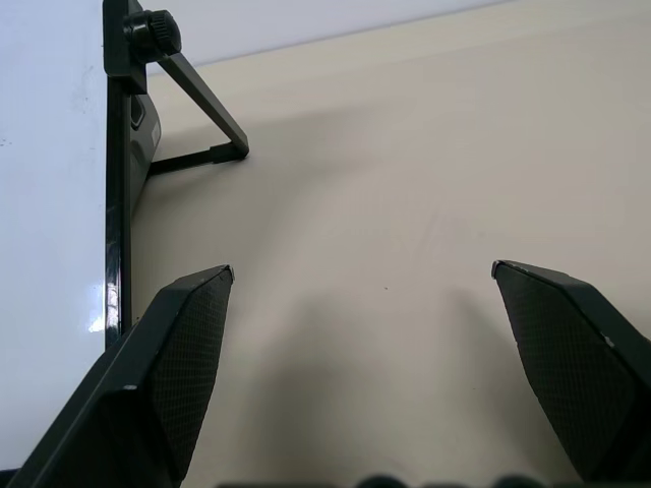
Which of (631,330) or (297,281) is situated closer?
(631,330)

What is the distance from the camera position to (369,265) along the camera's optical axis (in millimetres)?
148

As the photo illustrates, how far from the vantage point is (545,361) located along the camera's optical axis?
3.11 inches

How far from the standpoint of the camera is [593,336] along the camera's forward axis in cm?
6.5

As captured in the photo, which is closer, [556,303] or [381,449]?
[556,303]

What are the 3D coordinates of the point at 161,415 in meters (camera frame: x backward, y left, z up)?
(-0.061, 0.024, -0.026)

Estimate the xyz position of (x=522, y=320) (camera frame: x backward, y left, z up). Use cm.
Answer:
(-8.9, -4.5, -1.7)

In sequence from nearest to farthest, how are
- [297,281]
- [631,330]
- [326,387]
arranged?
[631,330], [326,387], [297,281]

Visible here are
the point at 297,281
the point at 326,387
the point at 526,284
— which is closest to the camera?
the point at 526,284

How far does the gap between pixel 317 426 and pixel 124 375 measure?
60mm

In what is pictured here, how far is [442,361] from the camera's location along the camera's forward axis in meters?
0.110

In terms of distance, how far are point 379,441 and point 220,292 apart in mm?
54

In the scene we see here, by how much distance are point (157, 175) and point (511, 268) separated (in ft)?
0.685

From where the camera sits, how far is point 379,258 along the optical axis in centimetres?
14.9

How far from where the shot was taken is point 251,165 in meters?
0.227

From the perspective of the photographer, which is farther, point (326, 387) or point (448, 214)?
point (448, 214)

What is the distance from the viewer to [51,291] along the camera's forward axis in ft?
0.348

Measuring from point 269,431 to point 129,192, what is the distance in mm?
78

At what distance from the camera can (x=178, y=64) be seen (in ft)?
0.470

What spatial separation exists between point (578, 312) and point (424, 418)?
4.9 cm

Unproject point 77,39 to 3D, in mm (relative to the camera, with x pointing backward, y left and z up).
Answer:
(-131, 80, 68)

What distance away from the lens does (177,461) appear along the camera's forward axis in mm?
67

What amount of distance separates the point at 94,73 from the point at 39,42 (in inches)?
1.05
